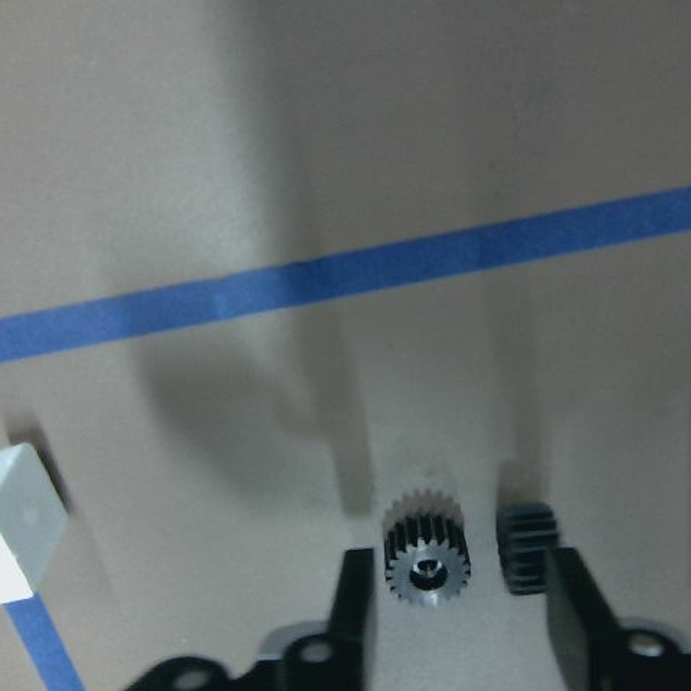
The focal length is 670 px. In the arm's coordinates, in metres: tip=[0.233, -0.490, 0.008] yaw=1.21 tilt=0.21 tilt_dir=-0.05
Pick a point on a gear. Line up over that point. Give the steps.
Gear: at (428, 567)
Going straight down, the gripper lands at: (457, 572)
Error right in the image ≈ -0.007 m
Error up in the image ≈ -0.001 m
Image right, in the arm's axes = (cos(yaw), sin(yaw)) = (cos(1.21), sin(1.21)) = (0.353, 0.936)
Image up, in the arm's axes = (-sin(yaw), cos(yaw)) = (-0.936, 0.353)
Move = error right · image right + error up · image up = -0.007 · (0.353, 0.936) + (-0.001) · (-0.936, 0.353) = (-0.002, -0.007) m
Target = tip + move = (0.233, -0.490) + (-0.002, -0.007) = (0.231, -0.497) m
Length of the move = √((-0.002)² + (-0.007)²) = 0.007 m
Already lined up (within 0.02 m)? 0.007 < 0.02, so yes
